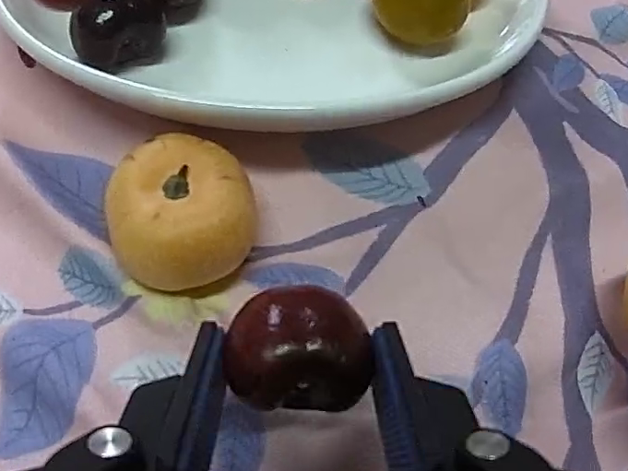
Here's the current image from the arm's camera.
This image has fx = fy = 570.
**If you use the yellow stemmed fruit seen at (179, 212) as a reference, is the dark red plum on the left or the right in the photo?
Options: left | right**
right

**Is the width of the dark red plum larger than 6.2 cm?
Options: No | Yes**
No

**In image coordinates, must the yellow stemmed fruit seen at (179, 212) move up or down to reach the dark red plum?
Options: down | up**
down

